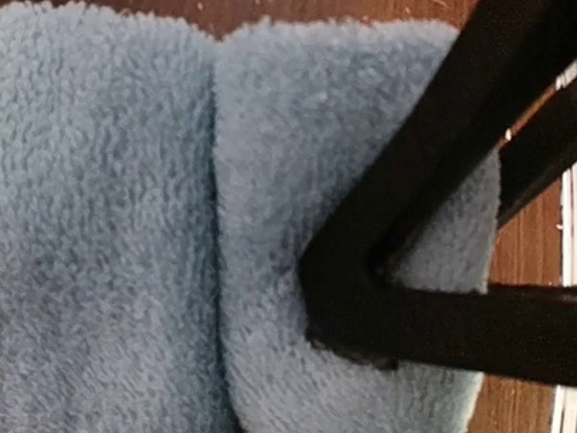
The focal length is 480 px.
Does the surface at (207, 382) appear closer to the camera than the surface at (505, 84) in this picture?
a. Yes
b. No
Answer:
b.
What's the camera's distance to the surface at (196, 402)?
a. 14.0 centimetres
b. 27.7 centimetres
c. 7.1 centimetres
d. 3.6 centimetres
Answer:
c.
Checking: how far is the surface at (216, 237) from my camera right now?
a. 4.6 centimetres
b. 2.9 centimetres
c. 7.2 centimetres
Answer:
c.
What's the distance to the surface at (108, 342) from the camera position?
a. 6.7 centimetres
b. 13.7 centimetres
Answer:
a.
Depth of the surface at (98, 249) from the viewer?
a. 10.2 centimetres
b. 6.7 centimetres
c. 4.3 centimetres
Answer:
b.
